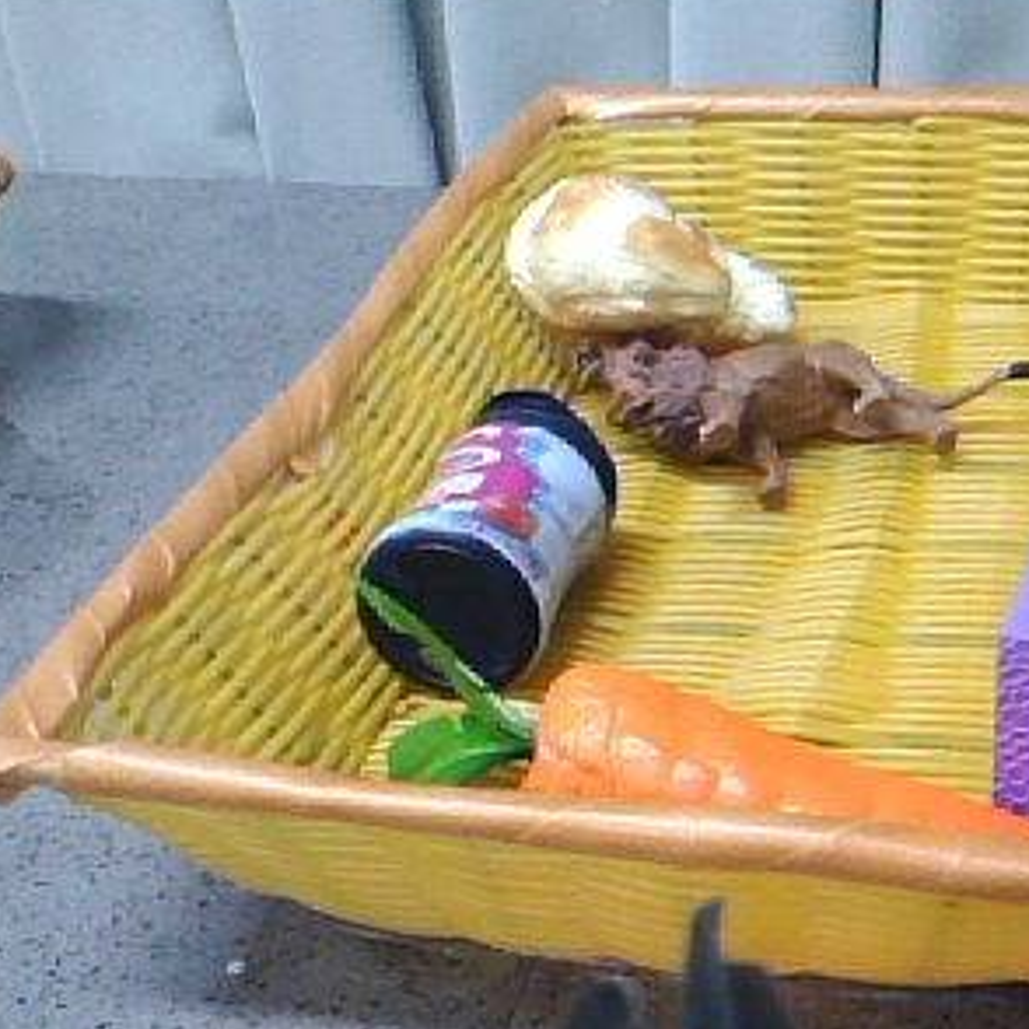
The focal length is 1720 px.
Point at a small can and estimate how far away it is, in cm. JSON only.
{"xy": [509, 519], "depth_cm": 41.1}
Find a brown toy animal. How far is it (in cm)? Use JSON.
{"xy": [712, 407], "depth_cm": 49.3}
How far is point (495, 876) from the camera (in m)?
0.314
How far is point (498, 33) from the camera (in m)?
0.739
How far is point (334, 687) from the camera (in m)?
0.406
